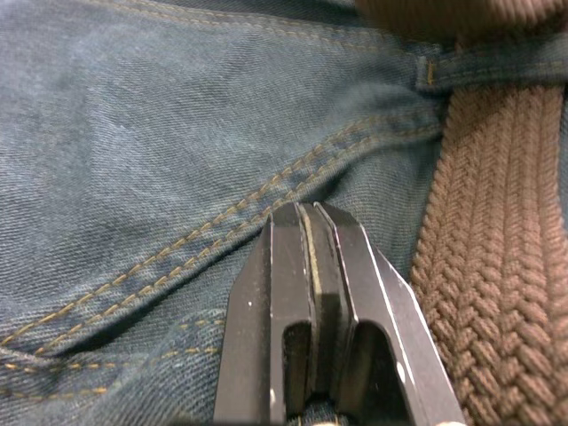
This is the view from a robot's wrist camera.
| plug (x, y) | not in frame |
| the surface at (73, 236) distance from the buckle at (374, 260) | not visible |
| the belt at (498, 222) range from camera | 8.3 centimeters |
